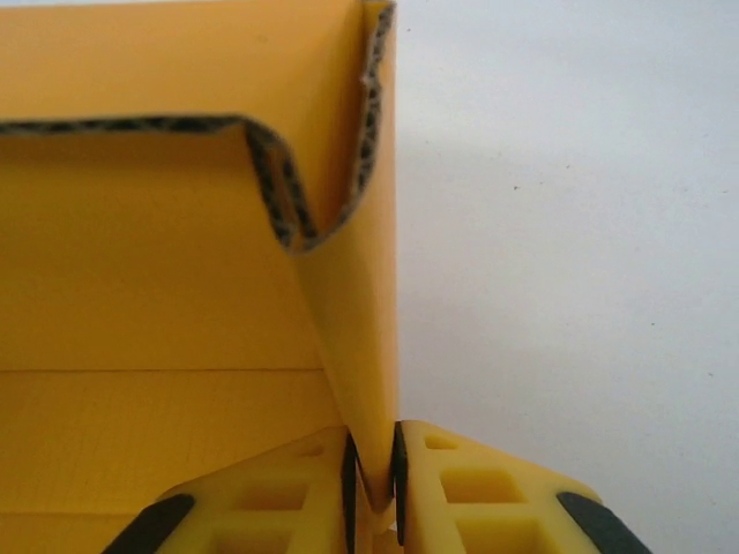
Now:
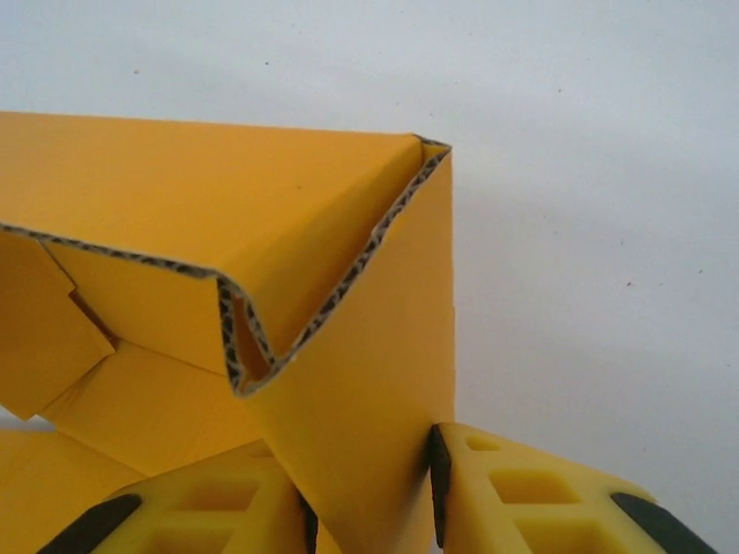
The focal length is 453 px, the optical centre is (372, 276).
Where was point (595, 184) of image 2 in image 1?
[458, 106]
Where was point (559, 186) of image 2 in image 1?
[427, 112]
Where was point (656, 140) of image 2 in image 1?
[498, 62]
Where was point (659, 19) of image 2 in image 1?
out of view
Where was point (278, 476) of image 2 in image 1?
on the gripper
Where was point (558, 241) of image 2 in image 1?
[440, 161]
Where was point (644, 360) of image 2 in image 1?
[541, 247]
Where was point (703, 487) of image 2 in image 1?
[613, 339]
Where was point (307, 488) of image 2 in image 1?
on the gripper
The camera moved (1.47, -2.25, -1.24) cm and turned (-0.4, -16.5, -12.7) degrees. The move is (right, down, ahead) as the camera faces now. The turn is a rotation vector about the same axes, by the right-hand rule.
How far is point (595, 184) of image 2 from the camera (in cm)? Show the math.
Same point in image 1: (458, 106)
Lens distortion: small
Corrected for the turn = (458, 106) rotated by (0.4, 16.5, 12.7) degrees = (647, 123)
Parallax in y = 123 − 184 = -61 px
Pixels from centre = 123 − 276 = -153 px
Depth = (focal length × move down − pixels from centre × move ahead) ÷ parallax = (453 × (-2.25) − (-153) × (-1.24)) ÷ (-61) = (-1019.25 − 189.72) ÷ (-61) = -1208.97 ÷ (-61) = 19.8 cm
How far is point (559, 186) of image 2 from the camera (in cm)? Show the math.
Same point in image 1: (427, 112)
Lens distortion: small
Corrected for the turn = (427, 112) rotated by (0.4, 16.5, 12.7) degrees = (608, 126)
Parallax in y = 126 − 186 = -60 px
Pixels from centre = 126 − 276 = -150 px
Depth = (focal length × move down − pixels from centre × move ahead) ÷ parallax = (453 × (-2.25) − (-150) × (-1.24)) ÷ (-60) = (-1019.25 − 186) ÷ (-60) = -1205.25 ÷ (-60) = 20.1 cm
